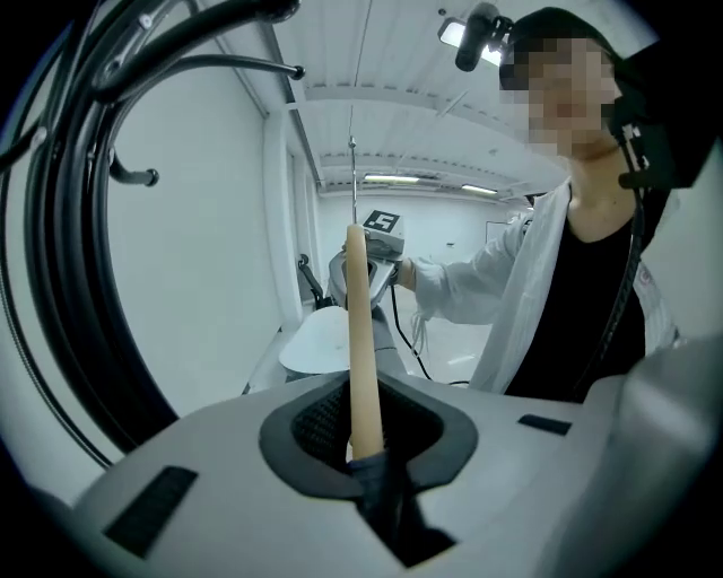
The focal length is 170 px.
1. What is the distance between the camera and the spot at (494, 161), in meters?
approx. 2.639 meters
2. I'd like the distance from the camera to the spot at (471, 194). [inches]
approx. 180.1 inches
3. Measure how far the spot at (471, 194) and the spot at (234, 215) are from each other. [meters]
approx. 6.290 meters
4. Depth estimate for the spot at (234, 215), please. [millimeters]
approx. 873 millimeters
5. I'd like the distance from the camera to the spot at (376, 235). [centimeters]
approx. 28.6 centimeters
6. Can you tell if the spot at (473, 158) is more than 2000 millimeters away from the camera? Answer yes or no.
yes
